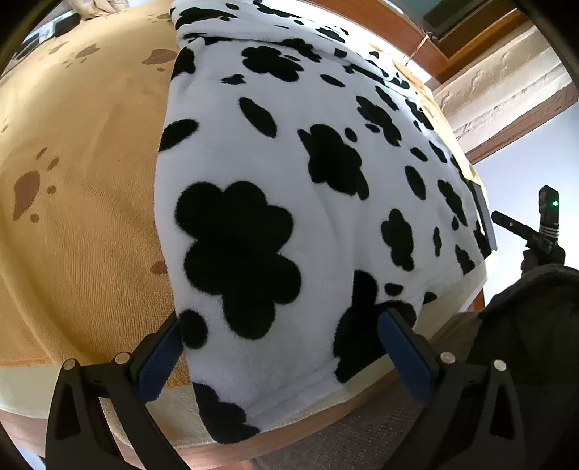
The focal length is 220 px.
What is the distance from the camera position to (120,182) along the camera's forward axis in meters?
0.108

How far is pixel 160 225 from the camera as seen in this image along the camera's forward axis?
0.094 metres

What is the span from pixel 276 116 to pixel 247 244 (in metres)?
0.112

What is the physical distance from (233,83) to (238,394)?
0.216m

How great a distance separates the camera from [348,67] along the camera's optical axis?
0.821 feet

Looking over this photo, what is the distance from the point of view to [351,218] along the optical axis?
15.0 centimetres

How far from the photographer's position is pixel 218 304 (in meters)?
0.091

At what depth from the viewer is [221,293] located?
0.093 meters

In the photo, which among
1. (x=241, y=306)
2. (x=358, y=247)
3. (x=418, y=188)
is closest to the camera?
(x=241, y=306)

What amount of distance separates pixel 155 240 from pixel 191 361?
0.069m

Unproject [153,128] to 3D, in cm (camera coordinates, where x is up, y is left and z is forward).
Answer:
(8.6, 9.7, 12.5)

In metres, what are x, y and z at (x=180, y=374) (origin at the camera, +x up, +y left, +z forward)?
(-0.071, 0.058, 0.098)

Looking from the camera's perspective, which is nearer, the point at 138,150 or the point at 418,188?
the point at 138,150

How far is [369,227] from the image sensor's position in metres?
0.160

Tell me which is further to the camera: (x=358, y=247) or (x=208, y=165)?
(x=358, y=247)

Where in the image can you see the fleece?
(289, 173)

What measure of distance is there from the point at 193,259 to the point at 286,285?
45mm

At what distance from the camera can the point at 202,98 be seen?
12.5 cm
